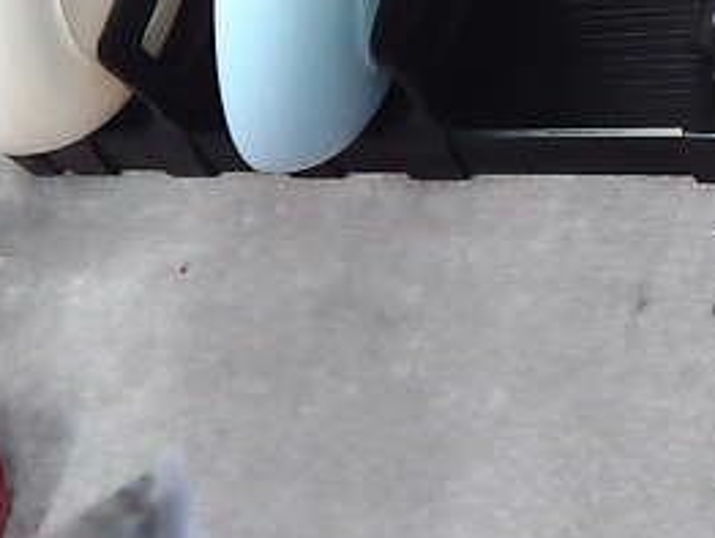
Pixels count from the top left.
Distance of the rack located at x=615, y=17 from the lens? Answer in a sentence. It's roughly 42.2 centimetres from the lens.
the depth at pixel x=410, y=326? Answer in a sentence. Its depth is about 41.7 centimetres.
please estimate depth for pixel x=506, y=531
Tell me briefly. Somewhere near 36.7 centimetres.
